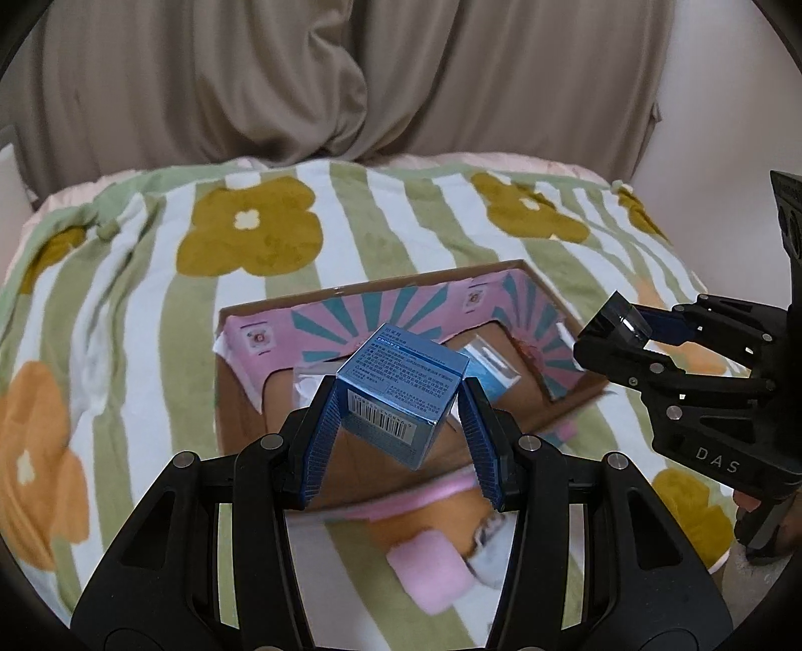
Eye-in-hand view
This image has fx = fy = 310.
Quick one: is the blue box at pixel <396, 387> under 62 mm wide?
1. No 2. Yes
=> 2
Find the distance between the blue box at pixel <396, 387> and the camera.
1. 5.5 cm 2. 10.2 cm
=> 2
